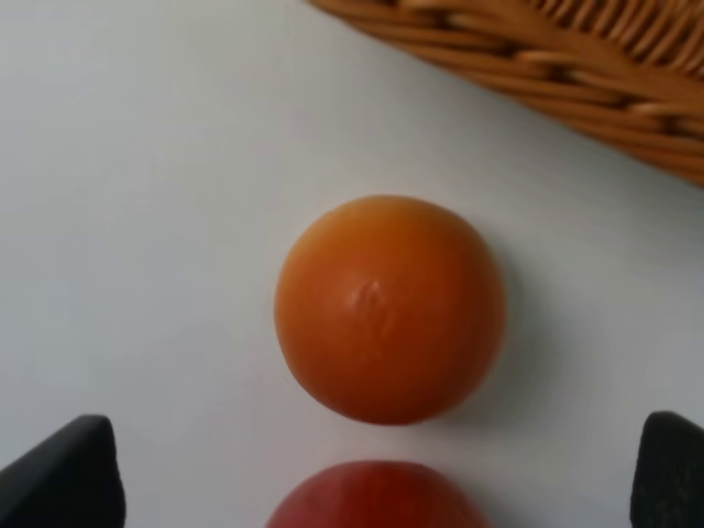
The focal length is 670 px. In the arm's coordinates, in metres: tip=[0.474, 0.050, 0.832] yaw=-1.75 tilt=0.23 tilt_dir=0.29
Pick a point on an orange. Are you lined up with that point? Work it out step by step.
Orange: at (389, 307)
Going straight down, the gripper lands at: (378, 342)
Gap right in the picture: about 0.002 m
Gap up in the picture: about 0.010 m
Picture right, in the arm's axes = (cos(yaw), sin(yaw)) = (cos(-1.75), sin(-1.75)) = (-0.178, -0.984)
Picture up, in the arm's axes = (-sin(yaw), cos(yaw)) = (0.984, -0.178)
Move = gap right * picture right + gap up * picture up = 0.002 * (-0.178, -0.984) + 0.010 * (0.984, -0.178) = (0.009, -0.004) m
Goal = tip + move = (0.474, 0.050) + (0.009, -0.004) = (0.483, 0.046) m
Distance to move = sqrt(0.009^2 + (-0.004)^2) = 0.010 m
Lined up (within 0.02 m)? 0.010 < 0.02, so yes
